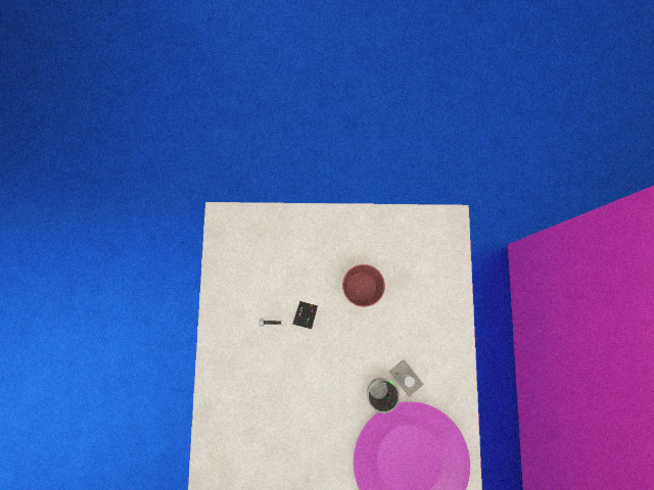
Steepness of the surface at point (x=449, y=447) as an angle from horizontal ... 19 degrees
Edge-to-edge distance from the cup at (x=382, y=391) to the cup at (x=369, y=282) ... 0.15 metres
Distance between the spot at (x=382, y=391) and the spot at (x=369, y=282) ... 0.25 metres
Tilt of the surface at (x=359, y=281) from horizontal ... 0 degrees
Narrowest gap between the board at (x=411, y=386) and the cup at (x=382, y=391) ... 0.02 metres
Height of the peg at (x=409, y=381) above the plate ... 0.04 metres
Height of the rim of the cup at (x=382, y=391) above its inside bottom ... 0.08 metres
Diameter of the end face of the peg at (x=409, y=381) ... 0.02 metres
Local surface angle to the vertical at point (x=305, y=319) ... 54 degrees
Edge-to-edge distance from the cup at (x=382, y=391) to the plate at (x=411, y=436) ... 0.01 metres
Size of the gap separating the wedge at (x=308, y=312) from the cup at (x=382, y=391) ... 0.17 metres
